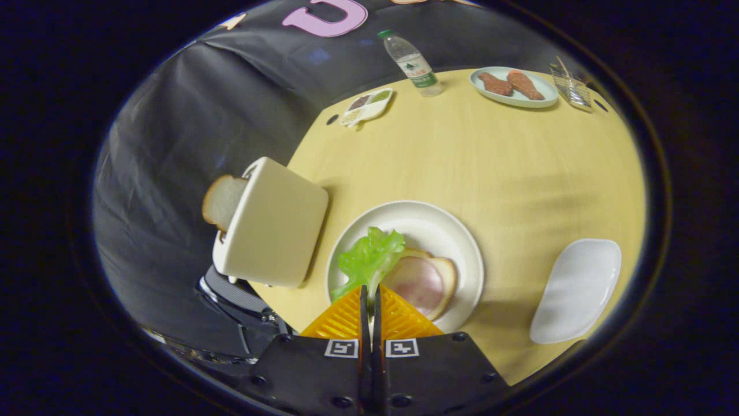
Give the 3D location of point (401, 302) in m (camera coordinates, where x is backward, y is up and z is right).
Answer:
(-0.113, -0.066, 0.018)

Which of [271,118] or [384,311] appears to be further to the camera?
[271,118]

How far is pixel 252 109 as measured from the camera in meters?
0.591

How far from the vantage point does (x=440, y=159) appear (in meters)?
0.280

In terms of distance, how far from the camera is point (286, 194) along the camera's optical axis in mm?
292

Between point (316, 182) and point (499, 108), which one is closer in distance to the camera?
point (499, 108)

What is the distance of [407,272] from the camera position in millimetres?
213

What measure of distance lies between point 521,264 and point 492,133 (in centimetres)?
23.4

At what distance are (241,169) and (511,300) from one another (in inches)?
39.54

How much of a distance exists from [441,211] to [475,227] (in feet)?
0.167

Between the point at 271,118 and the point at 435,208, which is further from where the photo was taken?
the point at 271,118

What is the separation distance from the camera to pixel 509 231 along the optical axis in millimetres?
186

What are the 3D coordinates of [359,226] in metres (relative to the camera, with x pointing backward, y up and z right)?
(-0.282, -0.018, -0.021)

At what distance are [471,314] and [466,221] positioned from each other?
13.4 centimetres

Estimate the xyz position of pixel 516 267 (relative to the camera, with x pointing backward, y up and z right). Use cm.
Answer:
(-16.5, -6.9, 16.3)

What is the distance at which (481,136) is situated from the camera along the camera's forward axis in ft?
0.823

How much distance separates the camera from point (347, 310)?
0.103 m

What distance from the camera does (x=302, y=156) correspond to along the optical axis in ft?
1.891

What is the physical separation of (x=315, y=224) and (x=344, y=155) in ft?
0.679

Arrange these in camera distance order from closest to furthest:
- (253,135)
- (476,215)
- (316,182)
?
(476,215)
(316,182)
(253,135)

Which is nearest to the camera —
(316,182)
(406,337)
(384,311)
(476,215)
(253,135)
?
(406,337)

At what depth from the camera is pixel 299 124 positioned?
78.3 centimetres

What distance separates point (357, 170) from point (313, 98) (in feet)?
2.226
